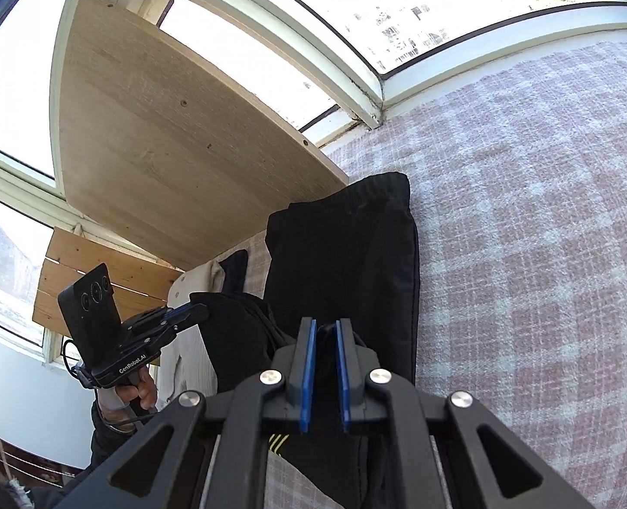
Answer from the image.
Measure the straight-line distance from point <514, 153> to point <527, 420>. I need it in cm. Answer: 19.2
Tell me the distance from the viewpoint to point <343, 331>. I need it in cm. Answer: 10.5
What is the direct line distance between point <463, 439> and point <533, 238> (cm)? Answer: 14.9
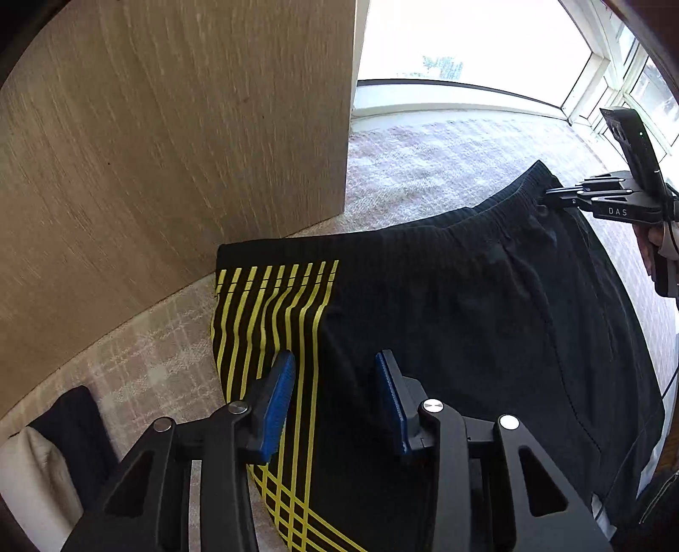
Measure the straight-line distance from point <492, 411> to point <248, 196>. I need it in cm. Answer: 16.5
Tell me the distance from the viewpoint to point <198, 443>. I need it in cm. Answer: 6.1
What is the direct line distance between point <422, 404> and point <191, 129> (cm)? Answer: 12.2
